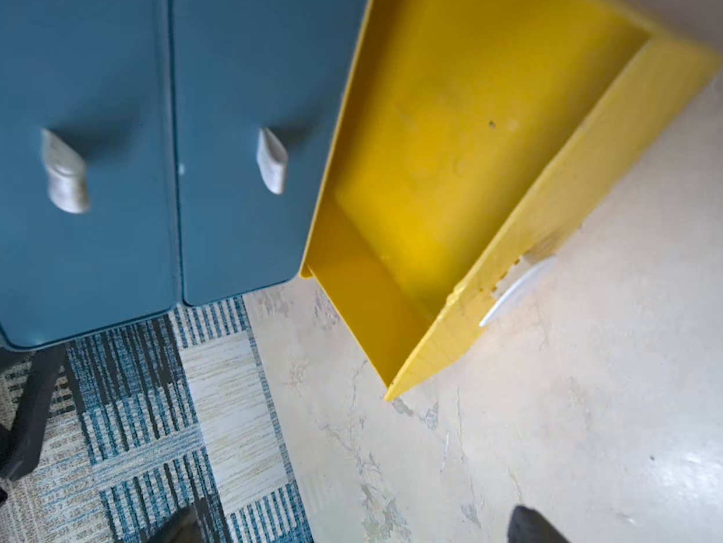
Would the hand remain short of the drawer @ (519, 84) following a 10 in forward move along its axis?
No
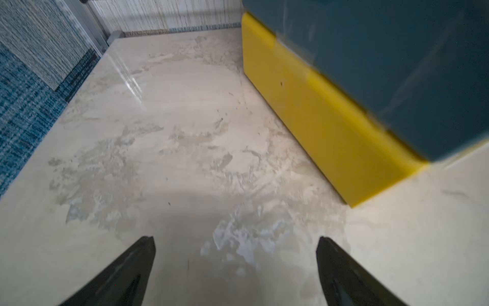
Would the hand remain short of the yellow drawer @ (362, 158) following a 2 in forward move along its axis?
No
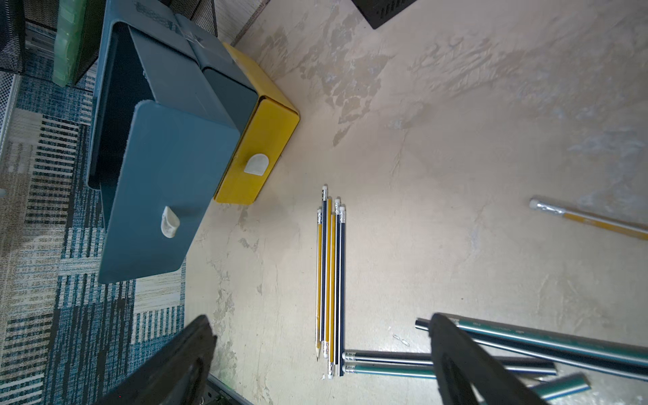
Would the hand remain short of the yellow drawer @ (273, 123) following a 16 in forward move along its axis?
No
